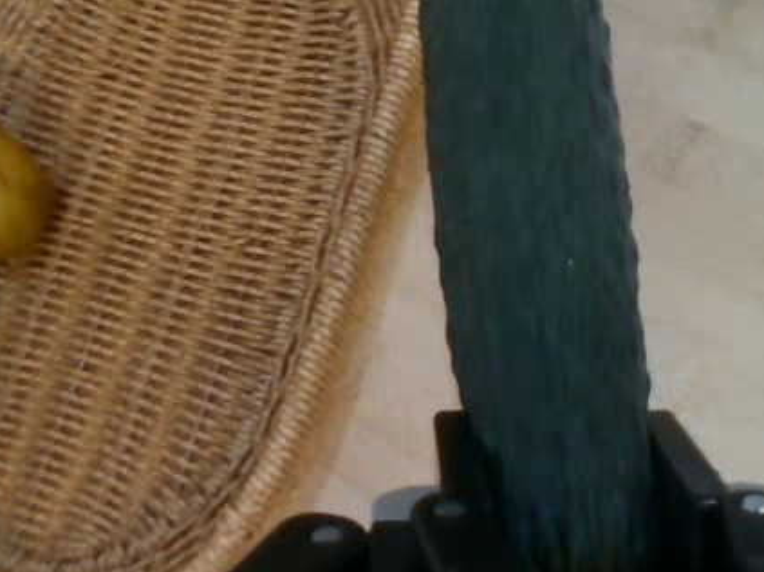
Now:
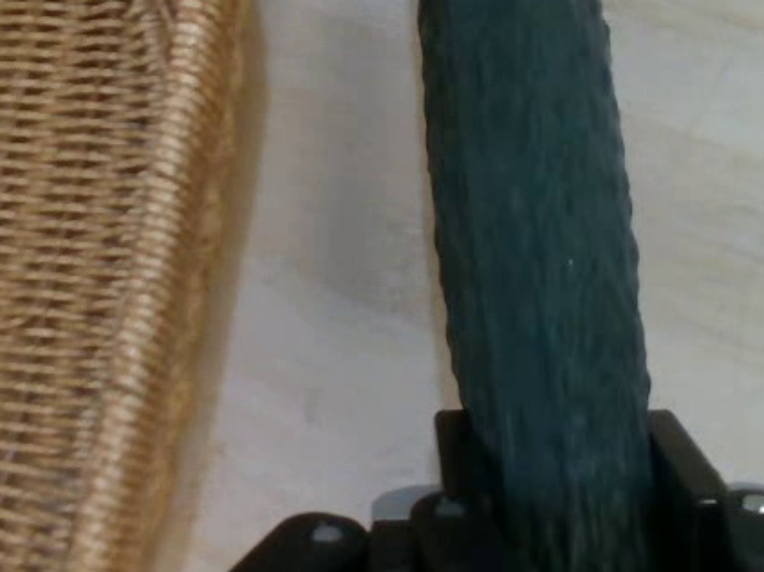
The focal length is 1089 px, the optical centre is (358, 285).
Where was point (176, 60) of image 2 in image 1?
[394, 58]
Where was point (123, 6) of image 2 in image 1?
[342, 15]
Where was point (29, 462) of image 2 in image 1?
[240, 343]
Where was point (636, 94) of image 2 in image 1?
[729, 118]
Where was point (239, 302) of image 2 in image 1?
[407, 243]
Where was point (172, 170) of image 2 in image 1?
[384, 133]
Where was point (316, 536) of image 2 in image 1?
on the gripper
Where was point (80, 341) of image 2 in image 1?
[286, 260]
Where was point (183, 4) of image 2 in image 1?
[403, 20]
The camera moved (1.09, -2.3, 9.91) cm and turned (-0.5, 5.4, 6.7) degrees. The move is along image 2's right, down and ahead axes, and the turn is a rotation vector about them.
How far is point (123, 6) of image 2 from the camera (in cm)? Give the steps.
Same point in image 1: (342, 15)
Lens distortion: small
Without the rotation = (342, 15) rotated by (0.5, -5.4, -6.7) degrees = (207, 13)
Shift in x = 207 − 123 = 84 px
Pixels from centre = 207 − 358 = -151 px
Depth = (focal length × move right − pixels from centre × move ahead) / shift = (1089 × 1.09 − (-151) × 9.91) / 84 = (1187.01 − (-1496.41)) / 84 = 2683.42 / 84 = 31.9 cm
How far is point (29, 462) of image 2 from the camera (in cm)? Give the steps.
Same point in image 1: (240, 343)
Lens distortion: small
Without the rotation = (240, 343) rotated by (0.5, -5.4, -6.7) degrees = (142, 354)
Shift in x = 142 − 29 = 113 px
Pixels from centre = 142 − 358 = -216 px
Depth = (focal length × move right − pixels from centre × move ahead) / shift = (1089 × 1.09 − (-216) × 9.91) / 113 = (1187.01 − (-2140.56)) / 113 = 3327.57 / 113 = 29.4 cm
